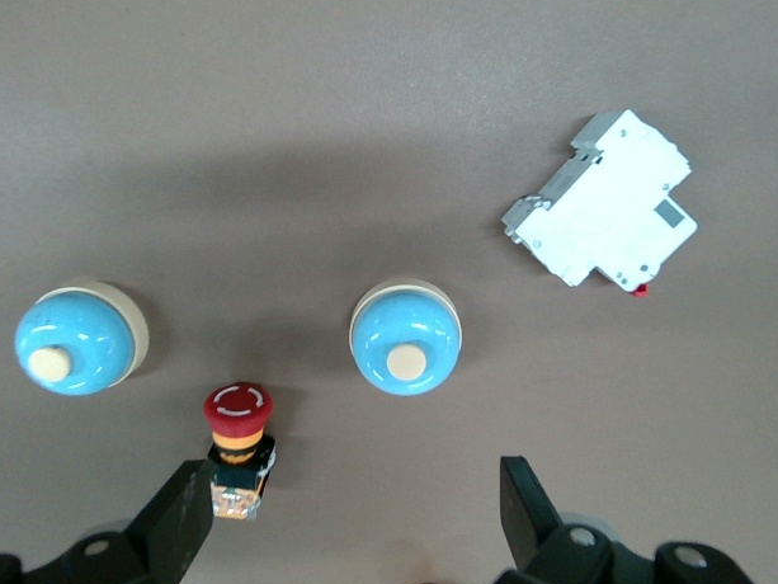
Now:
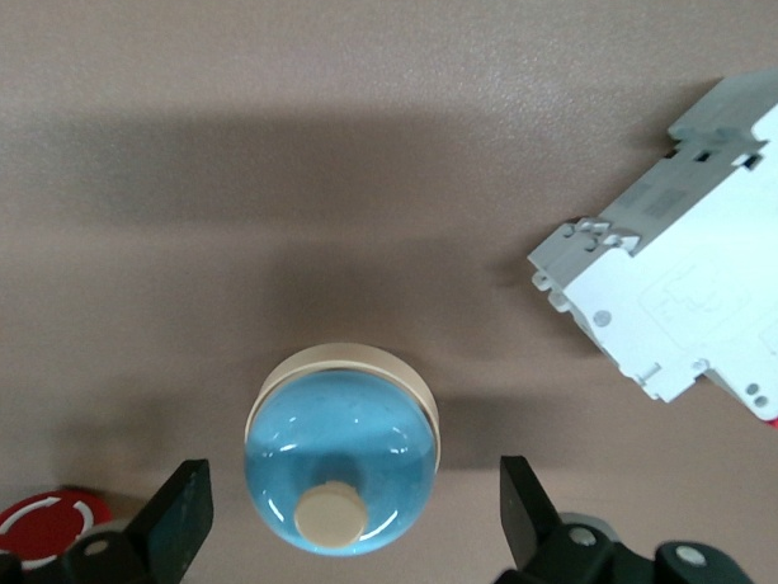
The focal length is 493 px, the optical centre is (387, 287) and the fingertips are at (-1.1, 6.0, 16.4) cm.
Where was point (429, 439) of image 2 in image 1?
[455, 325]
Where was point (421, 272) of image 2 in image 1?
[442, 233]
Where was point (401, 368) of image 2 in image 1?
[435, 289]
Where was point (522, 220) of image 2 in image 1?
[496, 199]
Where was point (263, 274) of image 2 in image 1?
[350, 243]
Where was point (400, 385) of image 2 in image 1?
[435, 296]
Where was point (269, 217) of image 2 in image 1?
[341, 211]
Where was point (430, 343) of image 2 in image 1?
[451, 274]
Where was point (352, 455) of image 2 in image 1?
[414, 333]
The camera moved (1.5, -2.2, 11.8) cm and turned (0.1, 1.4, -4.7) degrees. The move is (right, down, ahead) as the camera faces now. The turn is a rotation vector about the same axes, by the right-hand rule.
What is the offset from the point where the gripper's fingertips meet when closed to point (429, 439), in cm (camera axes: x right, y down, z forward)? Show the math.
Match in image 1: (455, 325)
Lens distortion: small
Corrected for the turn = (455, 325) rotated by (-0.1, -1.4, 4.7) degrees = (439, 331)
Shift in y = 331 - 439 = -108 px
Pixels from centre = 331 - 287 = 44 px
Depth = (focal length · move down - pixels from centre · move ahead) / shift = (493 · (-2.2) - 44 · 11.8) / (-108) = (-1084.6 - 519.2) / (-108) = -1603.8 / (-108) = 14.8 cm
Right of the camera = (x - centre x) · depth / focal length = (429 - 387) · 14.8 / 493 = 1.3 cm
Down from the camera = (y - centre y) · depth / focal length = (439 - 287) · 14.8 / 493 = 4.6 cm
From the fingertips = (right, down, depth) - fingertips = (1.3, 4.6, 14.8) - (-1.1, 6.0, 16.4) = (2.4, -1.4, -1.6) cm
Is that point where the fingertips would close? maybe
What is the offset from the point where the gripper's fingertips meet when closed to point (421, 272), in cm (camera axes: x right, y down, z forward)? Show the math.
Match in image 1: (442, 233)
Lens distortion: small
Corrected for the turn = (442, 233) rotated by (-0.1, -1.4, 4.7) degrees = (434, 238)
Shift in y = 238 - 272 = -34 px
Pixels from centre = 238 - 287 = -49 px
Depth = (focal length · move down - pixels from centre · move ahead) / shift = (493 · (-2.2) - (-49) · 11.8) / (-34) = (-1084.6 - (-578.2)) / (-34) = -506.4 / (-34) = 14.9 cm
Right of the camera = (x - centre x) · depth / focal length = (421 - 387) · 14.9 / 493 = 1.0 cm
Down from the camera = (y - centre y) · depth / focal length = (272 - 287) · 14.9 / 493 = -0.5 cm
From the fingertips = (right, down, depth) - fingertips = (1.0, -0.5, 14.9) - (-1.1, 6.0, 16.4) = (2.1, -6.5, -1.5) cm
Is that point where the fingertips would close? no
